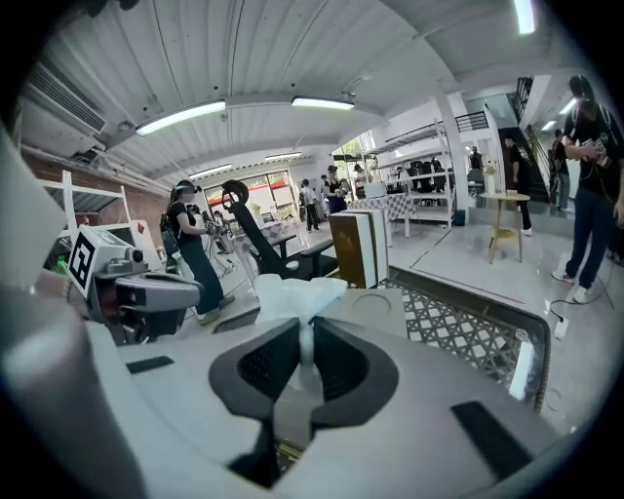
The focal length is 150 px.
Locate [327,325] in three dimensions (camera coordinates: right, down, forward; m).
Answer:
(0.011, 0.052, 0.090)

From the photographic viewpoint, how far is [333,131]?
11.645ft

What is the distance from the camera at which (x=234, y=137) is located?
2.72m

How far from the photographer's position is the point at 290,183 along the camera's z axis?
4.63 metres

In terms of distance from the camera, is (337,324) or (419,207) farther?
(419,207)

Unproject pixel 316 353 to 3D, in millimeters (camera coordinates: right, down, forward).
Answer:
(5, 81, 97)

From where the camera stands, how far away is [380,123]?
10.507ft

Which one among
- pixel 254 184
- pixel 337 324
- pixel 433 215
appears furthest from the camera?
pixel 254 184

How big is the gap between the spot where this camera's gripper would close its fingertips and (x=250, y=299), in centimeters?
199.2

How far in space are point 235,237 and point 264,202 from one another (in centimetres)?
350.4

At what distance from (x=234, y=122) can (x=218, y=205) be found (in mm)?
2997

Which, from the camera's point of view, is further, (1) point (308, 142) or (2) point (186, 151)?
(1) point (308, 142)

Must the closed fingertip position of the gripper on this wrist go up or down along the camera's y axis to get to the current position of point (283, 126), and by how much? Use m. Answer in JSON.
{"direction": "up", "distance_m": 2.842}

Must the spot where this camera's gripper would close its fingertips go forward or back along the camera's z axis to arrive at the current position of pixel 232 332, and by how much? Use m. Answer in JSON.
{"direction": "back", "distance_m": 0.036}

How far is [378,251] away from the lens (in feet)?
1.25

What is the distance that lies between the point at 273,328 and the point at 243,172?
5.34 m

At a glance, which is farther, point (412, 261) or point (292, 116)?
point (292, 116)

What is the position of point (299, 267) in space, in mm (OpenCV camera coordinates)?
(-79, 162, 1124)

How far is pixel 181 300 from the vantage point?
0.13 meters

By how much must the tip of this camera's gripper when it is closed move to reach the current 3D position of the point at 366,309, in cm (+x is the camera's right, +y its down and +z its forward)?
(12.3, 7.7, 17.4)

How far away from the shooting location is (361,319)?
0.856ft

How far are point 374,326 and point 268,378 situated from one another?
9.12 inches

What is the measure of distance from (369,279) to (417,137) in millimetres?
3578

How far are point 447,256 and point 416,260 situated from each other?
428 millimetres

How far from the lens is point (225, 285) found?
92.85 inches

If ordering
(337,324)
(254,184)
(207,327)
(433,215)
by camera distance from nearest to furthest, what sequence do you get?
(337,324)
(207,327)
(433,215)
(254,184)

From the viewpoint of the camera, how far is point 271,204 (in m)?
4.71
